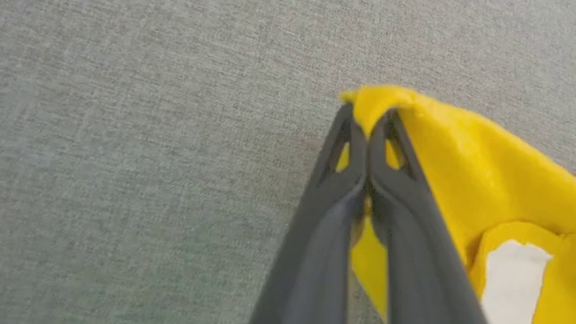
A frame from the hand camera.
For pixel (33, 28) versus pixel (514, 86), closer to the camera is pixel (33, 28).
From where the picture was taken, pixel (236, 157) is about 16.1 centimeters away.
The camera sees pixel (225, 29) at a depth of 16.6 centimeters.
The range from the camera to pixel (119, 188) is 14.9 centimeters.
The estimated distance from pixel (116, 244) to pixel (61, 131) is 3.9 centimeters.
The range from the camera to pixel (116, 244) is 14.7 centimeters.
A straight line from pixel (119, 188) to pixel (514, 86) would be 18.7 centimeters long.
